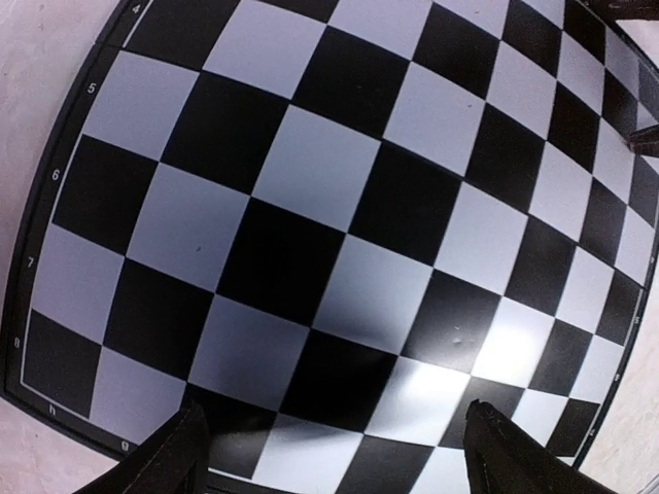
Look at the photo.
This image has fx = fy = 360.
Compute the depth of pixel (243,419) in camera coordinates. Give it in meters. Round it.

0.11 meters

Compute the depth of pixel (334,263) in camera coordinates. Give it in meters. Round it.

0.12 meters

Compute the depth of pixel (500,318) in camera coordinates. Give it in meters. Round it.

0.13 meters

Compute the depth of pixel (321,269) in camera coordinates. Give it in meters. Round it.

0.12 meters

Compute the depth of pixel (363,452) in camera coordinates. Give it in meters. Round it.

0.12 meters

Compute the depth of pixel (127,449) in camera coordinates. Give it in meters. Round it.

0.11 meters

